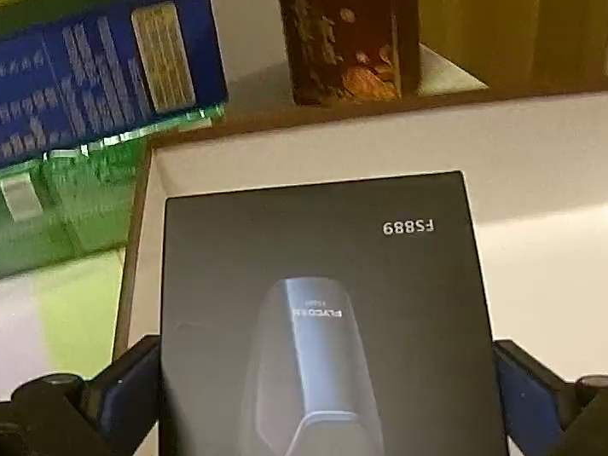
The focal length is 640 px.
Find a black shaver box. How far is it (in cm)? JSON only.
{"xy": [330, 381], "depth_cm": 13.1}
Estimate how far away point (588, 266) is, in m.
0.418
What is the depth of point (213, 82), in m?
0.417
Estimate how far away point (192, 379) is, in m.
0.134
